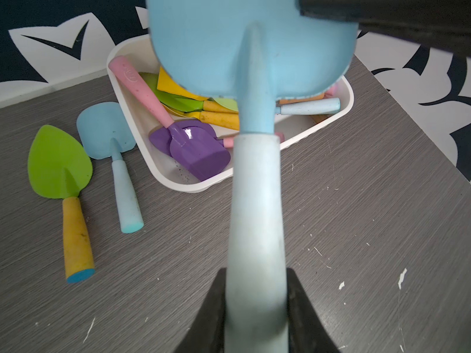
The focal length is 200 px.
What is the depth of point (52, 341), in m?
0.223
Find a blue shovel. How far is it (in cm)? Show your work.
Position in the image: (105, 134)
Opposite edges: (92, 105), (143, 221)
Span in the image = sqrt((143 - 92)^2 + (221 - 105)^2) = 127 px
Physical span: about 19.6 cm
Depth = focal length * physical span / span in the image = 200 * 19.6 / 127 = 30.9 cm
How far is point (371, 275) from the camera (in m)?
0.321
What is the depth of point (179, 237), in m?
0.285
